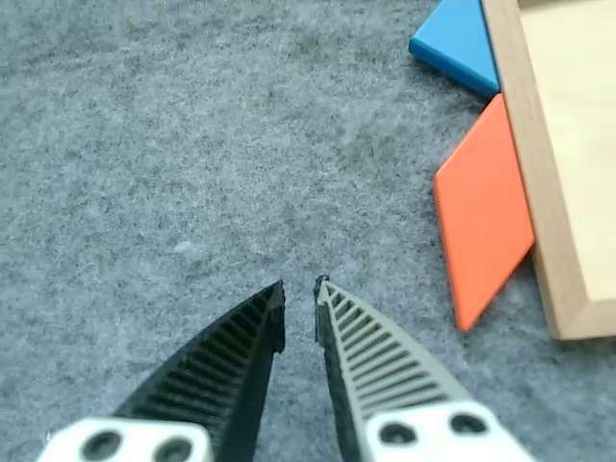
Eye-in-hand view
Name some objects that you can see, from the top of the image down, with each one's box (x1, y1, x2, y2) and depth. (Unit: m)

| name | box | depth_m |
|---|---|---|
| blue block | [409, 0, 500, 98] | 0.144 |
| wooden tray | [482, 0, 616, 339] | 0.142 |
| orange parallelogram block | [433, 94, 534, 331] | 0.130 |

